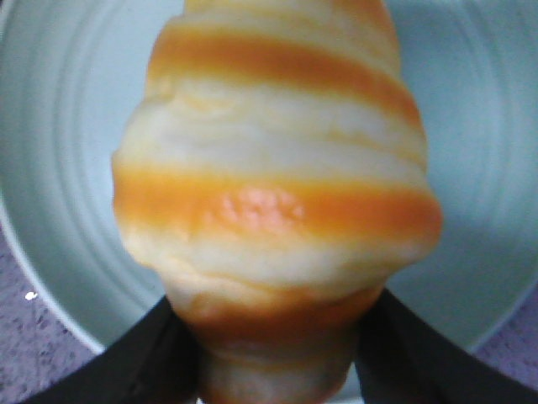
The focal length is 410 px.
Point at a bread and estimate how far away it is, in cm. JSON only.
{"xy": [277, 168], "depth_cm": 7.0}
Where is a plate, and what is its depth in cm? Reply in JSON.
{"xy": [50, 168], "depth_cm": 15.5}
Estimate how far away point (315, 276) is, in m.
0.070
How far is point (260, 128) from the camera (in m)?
0.073
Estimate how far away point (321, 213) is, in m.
0.069
